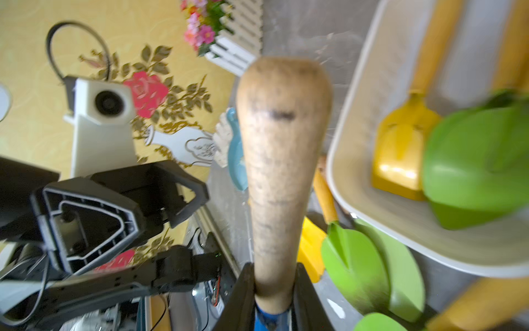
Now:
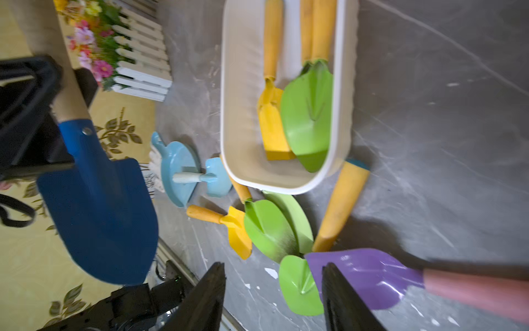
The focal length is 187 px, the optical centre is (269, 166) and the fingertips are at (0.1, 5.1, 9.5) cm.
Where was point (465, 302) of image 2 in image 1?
out of view
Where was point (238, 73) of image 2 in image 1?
[373, 77]
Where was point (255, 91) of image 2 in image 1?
[382, 103]
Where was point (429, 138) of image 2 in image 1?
out of view
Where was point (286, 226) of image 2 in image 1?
[380, 273]
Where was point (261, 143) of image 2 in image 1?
[369, 164]
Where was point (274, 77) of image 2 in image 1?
[426, 94]
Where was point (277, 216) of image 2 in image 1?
[371, 257]
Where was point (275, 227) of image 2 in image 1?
[366, 269]
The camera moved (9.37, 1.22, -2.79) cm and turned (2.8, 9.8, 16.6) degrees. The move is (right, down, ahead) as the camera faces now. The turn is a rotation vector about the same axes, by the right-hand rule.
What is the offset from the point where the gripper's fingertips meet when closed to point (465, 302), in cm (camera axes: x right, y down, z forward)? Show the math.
Match in image 1: out of view, so can't triangulate
Depth by eye ≈ 14.0 cm
Right of the camera ≈ 14.8 cm
Down from the camera ≈ 9.6 cm
From the fingertips = (right, down, depth) − fingertips = (14.8, 9.6, 14.0) − (0.1, 5.1, 9.5) = (14.7, 4.5, 4.5) cm
Between the fingers? no
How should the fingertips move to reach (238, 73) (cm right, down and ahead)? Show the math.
Match in image 1: (373, 77)
Lens distortion: small
Without the rotation = (373, 77) rotated by (-2.8, -9.8, -16.6) degrees = (308, 74)
Shift in x = 308 − 238 = 70 px
Pixels from centre = 308 − 269 = 39 px
Depth = (focal length × move right − pixels from centre × move ahead) ÷ shift = (187 × 9.37 − 39 × (-2.79)) ÷ 70 = (1752.19 − (-108.81)) ÷ 70 = 1861 ÷ 70 = 26.6 cm
Right of the camera ≈ -4.4 cm
Down from the camera ≈ -12.3 cm
From the fingertips = (right, down, depth) − fingertips = (-4.4, -12.3, 26.6) − (0.1, 5.1, 9.5) = (-4.5, -17.4, 17.1) cm
Between the fingers? no
